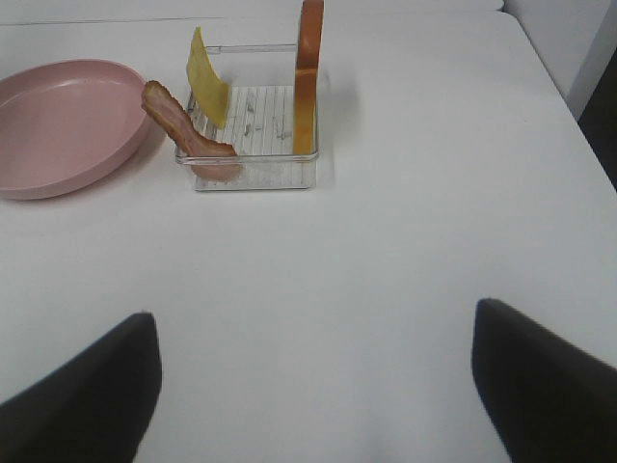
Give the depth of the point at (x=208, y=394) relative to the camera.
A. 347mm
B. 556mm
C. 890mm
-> A
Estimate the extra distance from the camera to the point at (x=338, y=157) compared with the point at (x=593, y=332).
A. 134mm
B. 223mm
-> A
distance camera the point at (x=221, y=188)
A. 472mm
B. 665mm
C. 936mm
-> A
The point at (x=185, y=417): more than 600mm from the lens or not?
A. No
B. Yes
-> A
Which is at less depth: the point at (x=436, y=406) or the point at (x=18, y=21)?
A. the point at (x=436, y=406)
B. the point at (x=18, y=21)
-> A
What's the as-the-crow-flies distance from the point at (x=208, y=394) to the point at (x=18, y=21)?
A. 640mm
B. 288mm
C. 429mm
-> A
